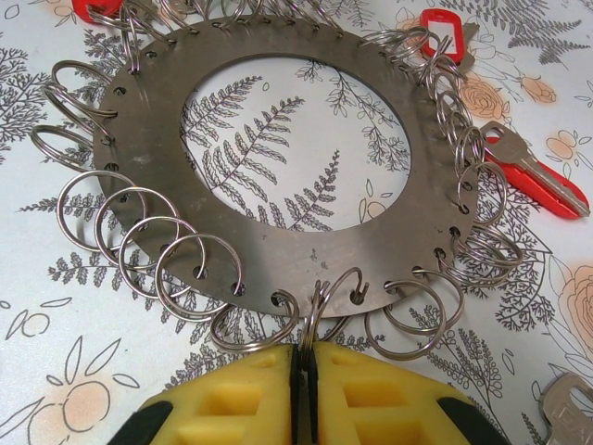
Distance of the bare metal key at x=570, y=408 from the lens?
10.4 cm
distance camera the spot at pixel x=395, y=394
7.0 cm
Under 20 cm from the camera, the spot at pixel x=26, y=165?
yep
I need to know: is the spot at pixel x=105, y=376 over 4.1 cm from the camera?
yep
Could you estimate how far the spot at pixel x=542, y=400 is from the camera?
10.4 cm
